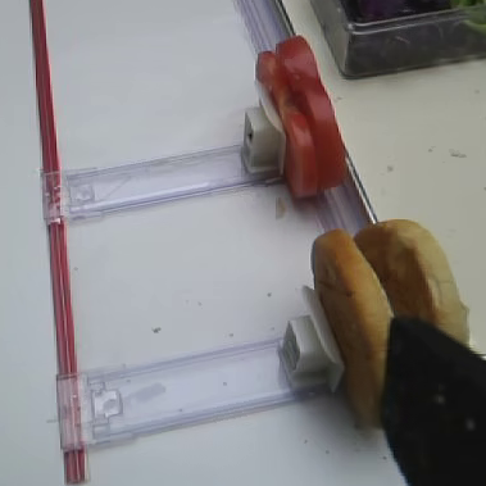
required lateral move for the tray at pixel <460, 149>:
Right
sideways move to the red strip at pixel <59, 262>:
Left 68 millimetres
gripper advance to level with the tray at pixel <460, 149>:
288 millimetres
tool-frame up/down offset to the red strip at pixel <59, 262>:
Down 94 millimetres
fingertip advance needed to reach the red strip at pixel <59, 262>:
243 millimetres
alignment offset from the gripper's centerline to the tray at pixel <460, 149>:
Right 186 millimetres, down 36 millimetres
